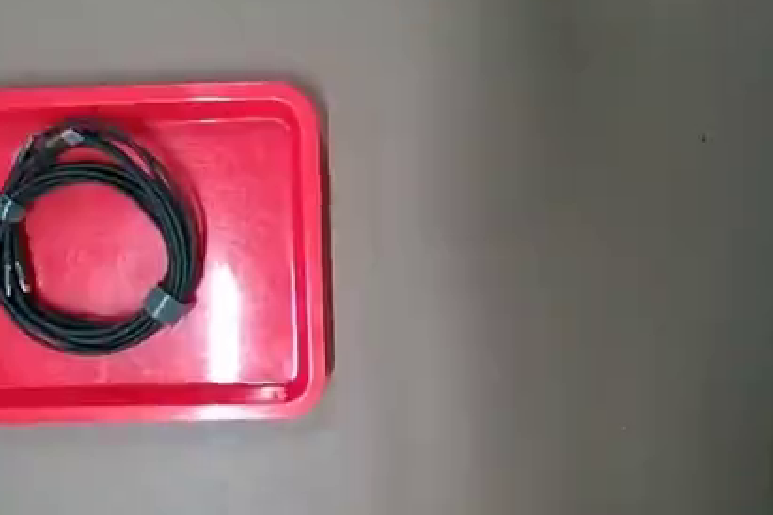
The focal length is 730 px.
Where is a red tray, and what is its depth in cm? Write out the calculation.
Pixel: (273, 250)
Opposite edges: (109, 88), (117, 420)
Span in the image = √((117 - 109)² + (420 - 88)²) = 332 px
Actual span ≈ 26.5 cm
Distance = focal length · actual span / span in the image = 730 · 26.5 / 332 = 58.3 cm
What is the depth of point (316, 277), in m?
0.579
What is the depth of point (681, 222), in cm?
58.7
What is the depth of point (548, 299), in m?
0.601
